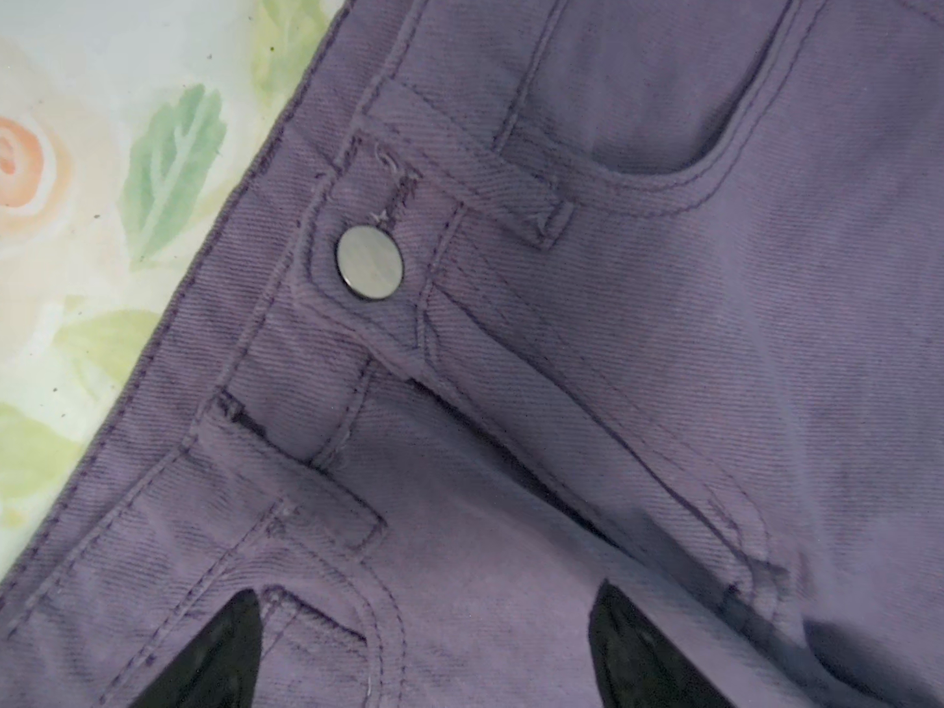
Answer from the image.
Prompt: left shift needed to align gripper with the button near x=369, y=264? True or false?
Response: true

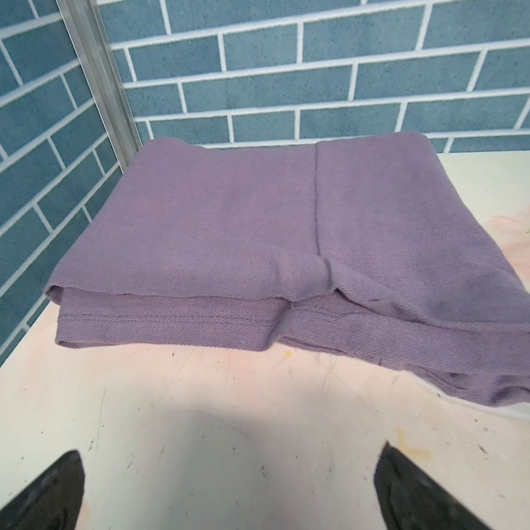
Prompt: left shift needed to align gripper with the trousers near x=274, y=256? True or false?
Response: false

